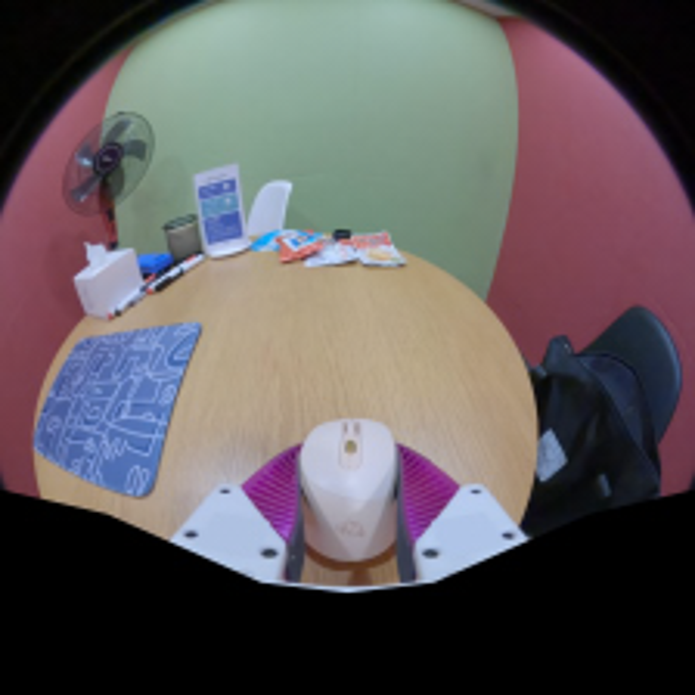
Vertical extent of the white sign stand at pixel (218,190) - 182 millimeters.
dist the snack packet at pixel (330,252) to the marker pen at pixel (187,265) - 301 millimeters.
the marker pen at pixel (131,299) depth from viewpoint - 379 millimeters.
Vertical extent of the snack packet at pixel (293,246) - 31 millimeters.
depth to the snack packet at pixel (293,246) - 489 millimeters.
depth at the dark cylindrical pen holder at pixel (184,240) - 485 millimeters.
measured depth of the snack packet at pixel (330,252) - 506 millimeters.
